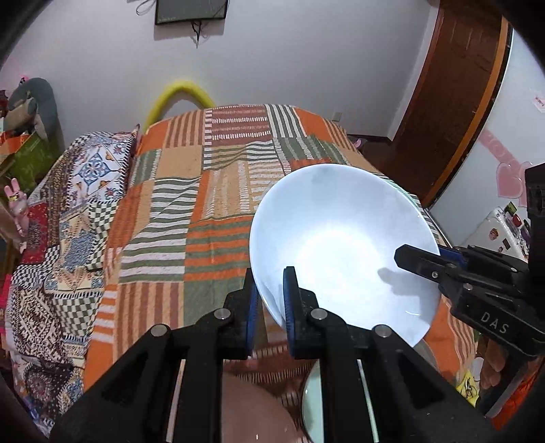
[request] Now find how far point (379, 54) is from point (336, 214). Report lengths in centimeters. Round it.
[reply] Roughly 194 cm.
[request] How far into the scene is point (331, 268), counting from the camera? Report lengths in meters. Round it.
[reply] 0.15 m.
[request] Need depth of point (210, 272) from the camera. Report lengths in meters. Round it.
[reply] Maybe 0.29 m.
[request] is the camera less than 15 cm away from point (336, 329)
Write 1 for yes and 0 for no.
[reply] 1
